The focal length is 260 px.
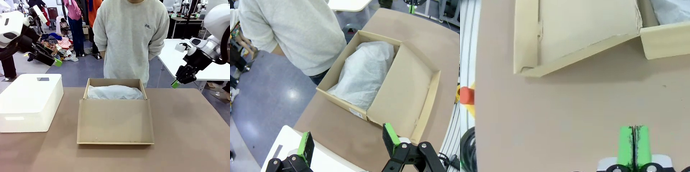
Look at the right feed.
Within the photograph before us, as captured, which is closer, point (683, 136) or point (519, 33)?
point (683, 136)

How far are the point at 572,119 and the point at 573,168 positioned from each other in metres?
0.076

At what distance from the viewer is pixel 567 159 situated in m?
0.389

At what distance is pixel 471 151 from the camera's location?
0.559 metres

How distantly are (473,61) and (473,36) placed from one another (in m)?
0.073

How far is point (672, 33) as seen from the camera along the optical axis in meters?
0.261

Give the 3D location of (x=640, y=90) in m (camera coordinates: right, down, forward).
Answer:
(0.095, 0.007, 0.367)

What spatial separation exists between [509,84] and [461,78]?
0.907 ft

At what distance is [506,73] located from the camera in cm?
45.1

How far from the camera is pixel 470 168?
0.552 metres

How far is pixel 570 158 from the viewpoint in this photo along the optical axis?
388mm

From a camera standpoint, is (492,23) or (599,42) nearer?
(599,42)

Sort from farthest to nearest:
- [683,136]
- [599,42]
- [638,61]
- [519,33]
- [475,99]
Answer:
[475,99] → [519,33] → [638,61] → [683,136] → [599,42]

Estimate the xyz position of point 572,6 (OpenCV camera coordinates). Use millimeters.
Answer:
(-6, -113, 357)

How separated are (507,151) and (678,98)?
292 mm

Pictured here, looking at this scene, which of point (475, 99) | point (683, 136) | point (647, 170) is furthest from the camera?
point (475, 99)

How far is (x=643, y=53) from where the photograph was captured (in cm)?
37.3

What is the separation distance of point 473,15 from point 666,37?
0.578 m

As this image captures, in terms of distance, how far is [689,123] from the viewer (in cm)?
33.6

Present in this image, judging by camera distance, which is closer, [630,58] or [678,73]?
[678,73]

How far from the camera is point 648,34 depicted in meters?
0.262

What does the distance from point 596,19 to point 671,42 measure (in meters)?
0.097

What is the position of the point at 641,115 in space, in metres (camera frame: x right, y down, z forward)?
(0.095, 0.043, 0.361)
